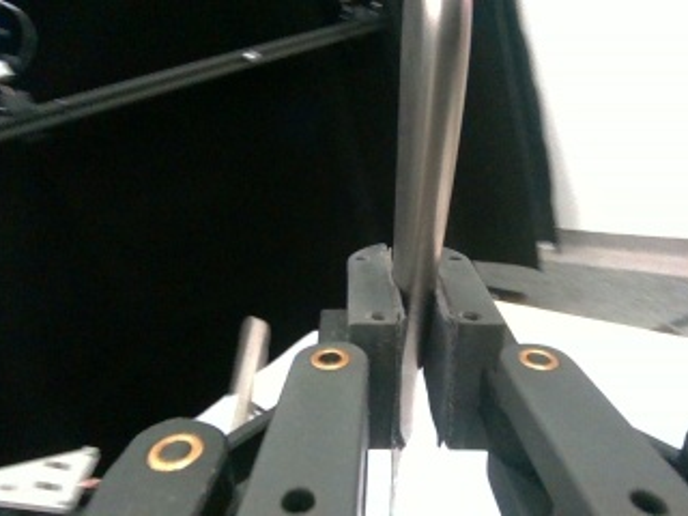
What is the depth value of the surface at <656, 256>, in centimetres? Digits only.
167.2

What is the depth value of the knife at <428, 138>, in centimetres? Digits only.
7.4

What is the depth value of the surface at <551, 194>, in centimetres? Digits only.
191.5

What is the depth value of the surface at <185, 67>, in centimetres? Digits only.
111.0

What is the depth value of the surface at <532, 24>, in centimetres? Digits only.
166.7

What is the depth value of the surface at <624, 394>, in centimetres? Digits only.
37.8

